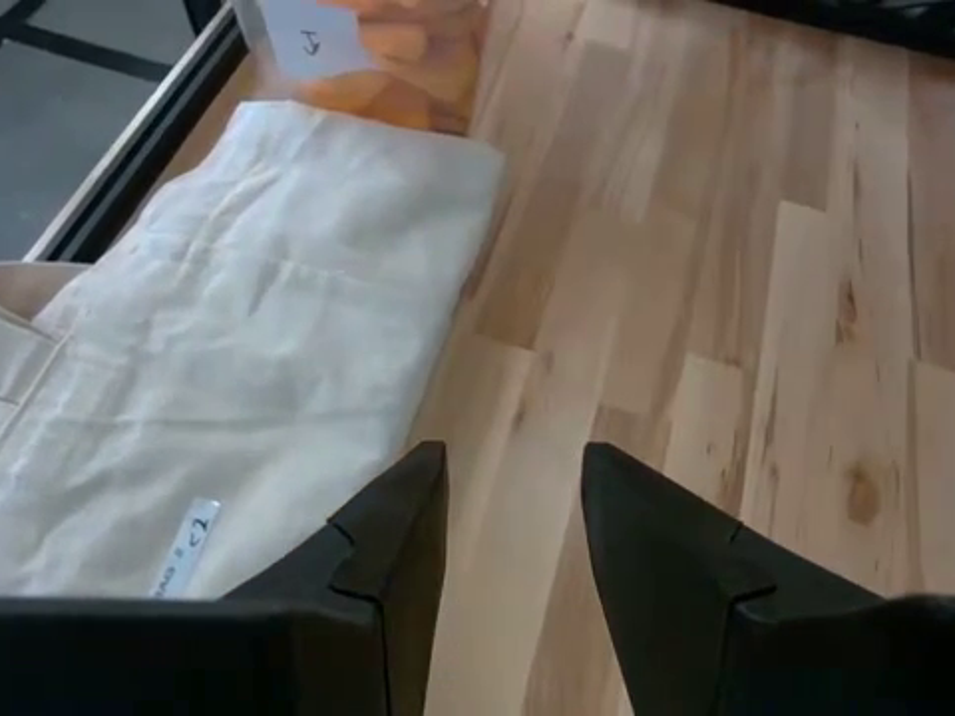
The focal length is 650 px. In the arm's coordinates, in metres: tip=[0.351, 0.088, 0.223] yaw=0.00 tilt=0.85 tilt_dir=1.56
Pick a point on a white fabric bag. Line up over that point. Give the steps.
White fabric bag: at (201, 358)
Where the gripper would land: (480, 635)
Gap right in the picture ≈ -0.140 m
Gap up in the picture ≈ 0.124 m
Picture right, in the arm's axes = (cos(yaw), sin(yaw)) = (cos(0.00), sin(0.00)) = (1.000, 0.000)
Picture up, in the arm's axes = (-sin(yaw), cos(yaw)) = (0.000, 1.000)
Move = gap right × picture right + gap up × picture up = -0.140 × (1.000, 0.000) + 0.124 × (0.000, 1.000) = (-0.140, 0.124) m
Goal = tip + move = (0.351, 0.088) + (-0.140, 0.124) = (0.211, 0.212) m
Length of the move = √((-0.140)² + 0.124²) = 0.187 m
Lined up before the move (within 0.02 m)? 0.187 ≥ 0.02, so no
